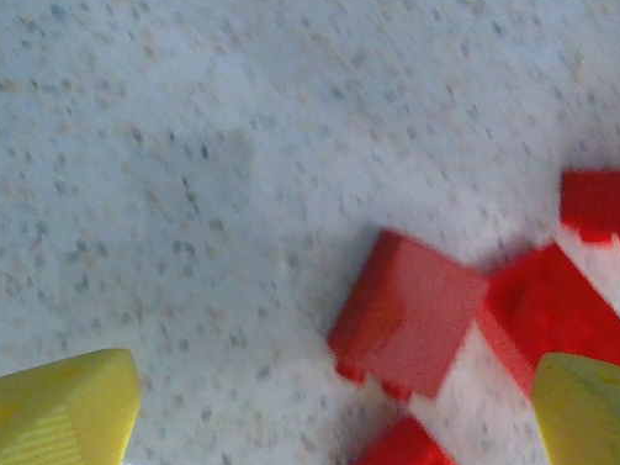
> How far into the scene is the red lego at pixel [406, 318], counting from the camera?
~5.1 in
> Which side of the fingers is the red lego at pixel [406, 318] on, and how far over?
right 0.8 in
